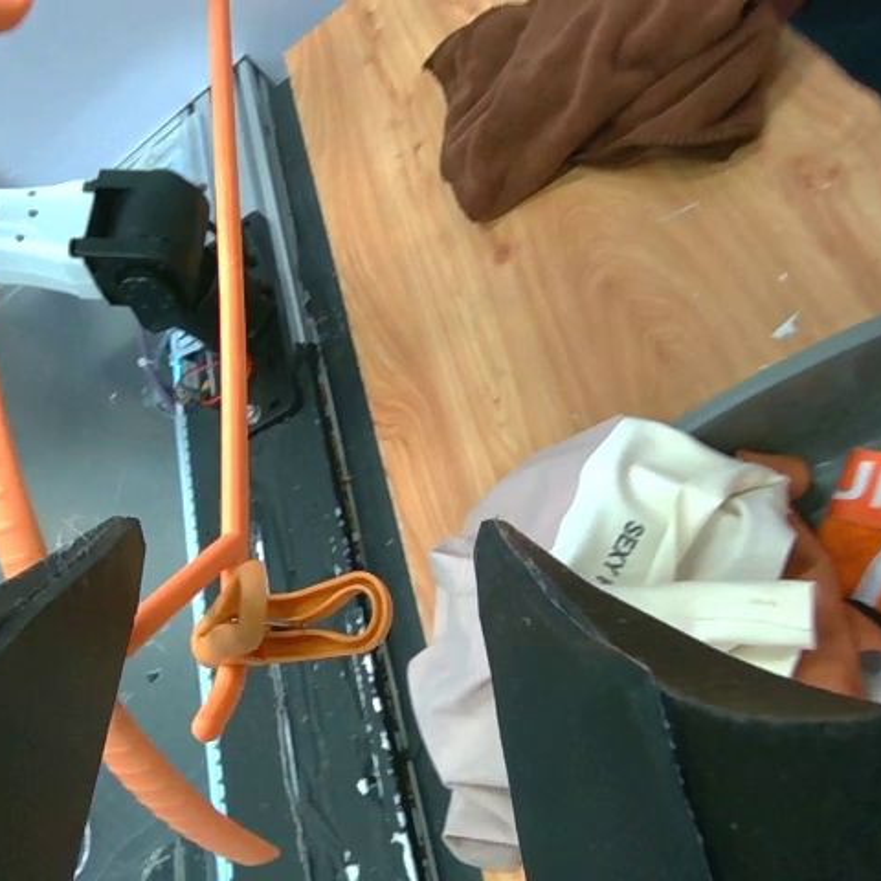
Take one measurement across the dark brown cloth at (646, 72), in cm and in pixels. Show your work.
True size ≈ 20.3 cm
Opposite edges: (444, 127), (779, 37)
Size in pixels = √((779 − 444)² + (127 − 37)²) = 347 px
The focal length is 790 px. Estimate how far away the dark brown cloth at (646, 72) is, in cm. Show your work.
Distance from the camera = focal length × true size / size in pixels = 790 × 20.3 / 347 = 46.2 cm
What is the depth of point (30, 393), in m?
0.781
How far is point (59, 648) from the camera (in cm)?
10.4
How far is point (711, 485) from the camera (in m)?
0.302
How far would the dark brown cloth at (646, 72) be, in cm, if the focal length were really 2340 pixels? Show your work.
Distance from the camera = focal length × true size / size in pixels = 2340 × 20.3 / 347 = 136.9 cm
